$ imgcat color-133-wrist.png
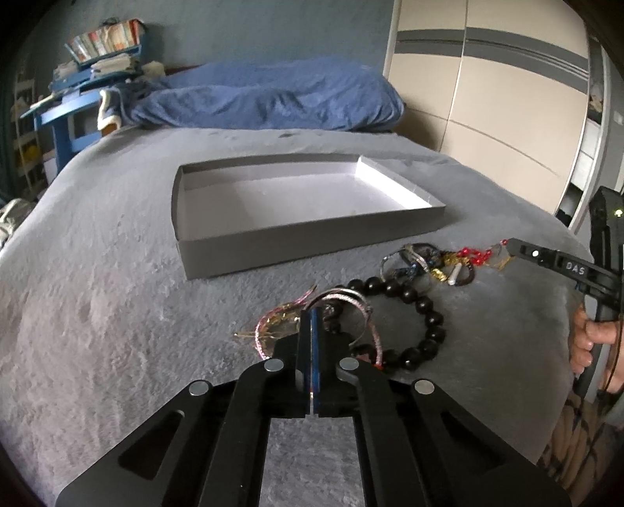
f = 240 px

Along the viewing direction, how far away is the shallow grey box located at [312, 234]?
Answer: Approx. 18.8 centimeters
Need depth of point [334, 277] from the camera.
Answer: Approx. 18.9 centimeters
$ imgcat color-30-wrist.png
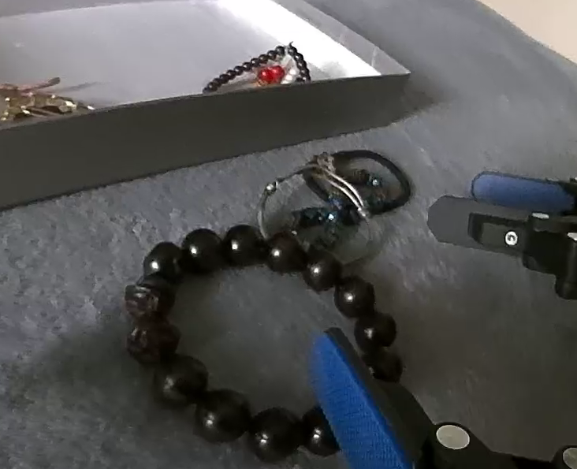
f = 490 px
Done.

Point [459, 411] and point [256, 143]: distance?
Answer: Approx. 14.0 centimeters
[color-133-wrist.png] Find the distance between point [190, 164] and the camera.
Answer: Approx. 27.3 centimeters
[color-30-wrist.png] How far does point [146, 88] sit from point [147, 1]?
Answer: Approx. 13.3 centimeters
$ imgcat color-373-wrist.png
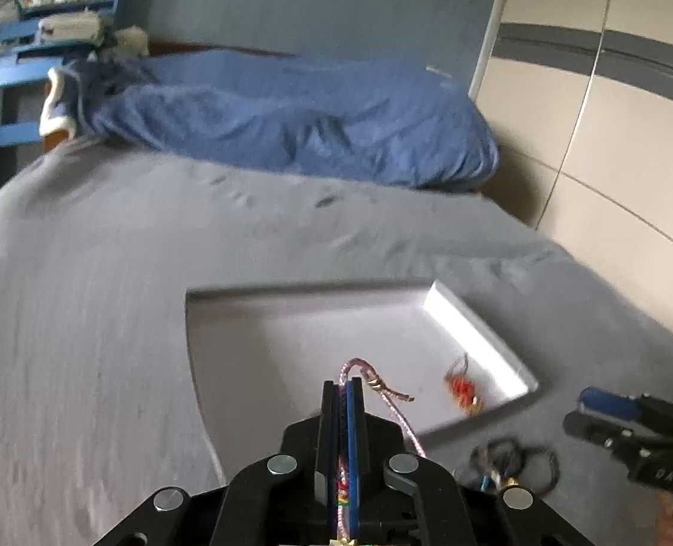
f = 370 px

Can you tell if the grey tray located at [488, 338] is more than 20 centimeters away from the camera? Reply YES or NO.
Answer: YES
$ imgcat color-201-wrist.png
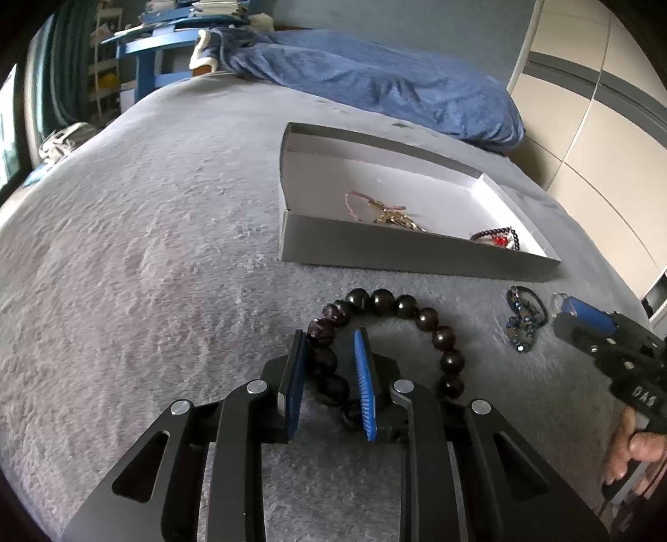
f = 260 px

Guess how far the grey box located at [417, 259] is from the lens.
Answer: Approx. 16.2 centimeters
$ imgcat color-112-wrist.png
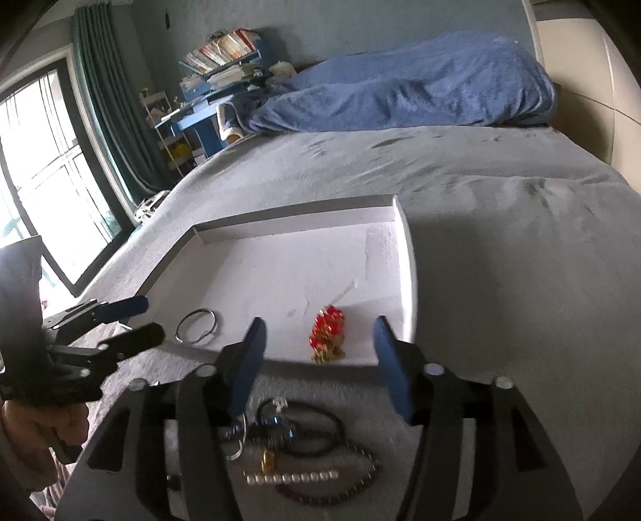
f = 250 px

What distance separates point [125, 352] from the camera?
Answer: Approx. 11.7 centimeters
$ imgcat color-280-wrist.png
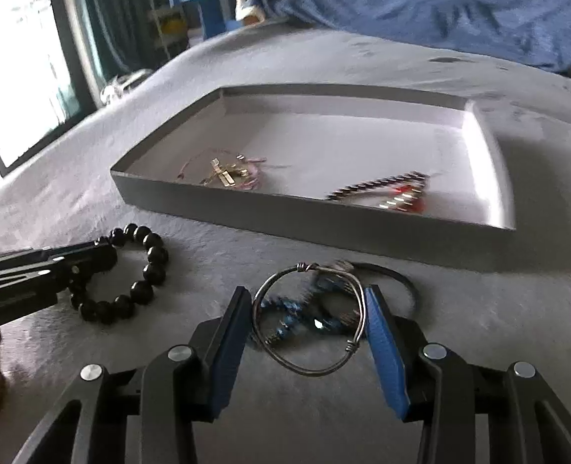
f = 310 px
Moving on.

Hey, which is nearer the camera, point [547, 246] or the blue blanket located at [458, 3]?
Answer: Point [547, 246]
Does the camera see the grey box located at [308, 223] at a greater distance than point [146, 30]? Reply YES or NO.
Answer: NO
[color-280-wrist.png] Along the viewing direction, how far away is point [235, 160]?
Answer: Approx. 27.6 centimeters
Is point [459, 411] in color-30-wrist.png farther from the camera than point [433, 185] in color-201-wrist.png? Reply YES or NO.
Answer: NO
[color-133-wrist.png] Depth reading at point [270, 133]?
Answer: Approx. 67.7 centimeters
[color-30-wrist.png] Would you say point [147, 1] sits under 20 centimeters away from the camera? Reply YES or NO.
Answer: NO
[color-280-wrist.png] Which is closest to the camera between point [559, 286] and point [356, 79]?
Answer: Point [559, 286]
